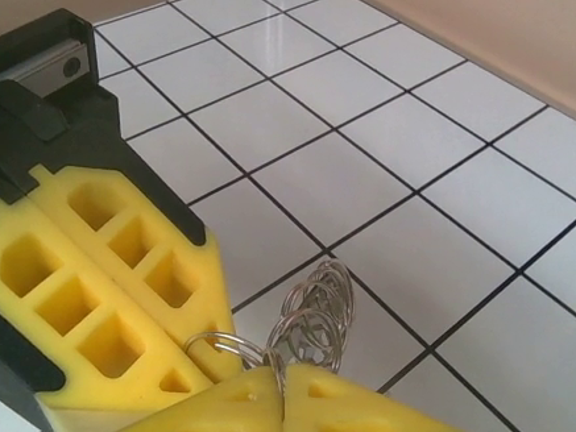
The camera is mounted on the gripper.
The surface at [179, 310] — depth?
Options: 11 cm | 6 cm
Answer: 11 cm
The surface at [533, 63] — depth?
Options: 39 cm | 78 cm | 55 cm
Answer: 55 cm
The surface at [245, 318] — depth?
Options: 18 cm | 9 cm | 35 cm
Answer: 35 cm
